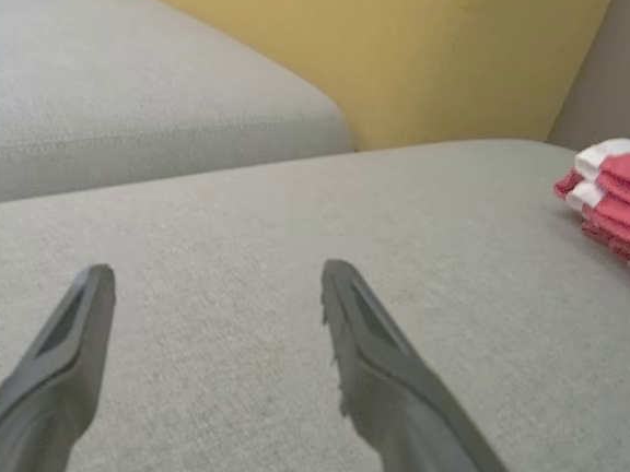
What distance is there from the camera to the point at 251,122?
624 millimetres

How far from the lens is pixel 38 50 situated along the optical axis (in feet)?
1.981

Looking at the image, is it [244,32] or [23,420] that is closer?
[23,420]

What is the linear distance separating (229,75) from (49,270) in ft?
1.584

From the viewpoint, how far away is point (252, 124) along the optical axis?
0.625 meters

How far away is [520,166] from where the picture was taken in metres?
0.546

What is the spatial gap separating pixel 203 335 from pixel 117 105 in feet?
1.309

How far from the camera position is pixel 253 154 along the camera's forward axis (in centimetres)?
62.2

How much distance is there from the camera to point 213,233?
0.314 m

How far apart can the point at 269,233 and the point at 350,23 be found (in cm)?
54.2

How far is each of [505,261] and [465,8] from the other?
1.382ft

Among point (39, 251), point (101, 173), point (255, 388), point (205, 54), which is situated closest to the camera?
point (255, 388)

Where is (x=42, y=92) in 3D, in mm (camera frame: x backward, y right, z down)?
(-522, -286, -153)

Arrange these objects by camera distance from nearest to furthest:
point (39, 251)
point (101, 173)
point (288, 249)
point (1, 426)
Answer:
1. point (1, 426)
2. point (39, 251)
3. point (288, 249)
4. point (101, 173)

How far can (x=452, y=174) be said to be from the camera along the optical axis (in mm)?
480

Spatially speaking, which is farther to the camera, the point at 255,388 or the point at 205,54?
the point at 205,54

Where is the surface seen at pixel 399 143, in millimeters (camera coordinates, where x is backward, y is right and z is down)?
(-754, 111, -125)

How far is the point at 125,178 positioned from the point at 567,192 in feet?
1.292

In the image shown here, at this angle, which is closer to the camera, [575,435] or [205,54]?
[575,435]

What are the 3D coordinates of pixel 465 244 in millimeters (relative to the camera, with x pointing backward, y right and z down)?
(-360, 93, 5)

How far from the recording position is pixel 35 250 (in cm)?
26.8

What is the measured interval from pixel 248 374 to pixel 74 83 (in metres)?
0.467

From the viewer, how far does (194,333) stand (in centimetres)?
23.5
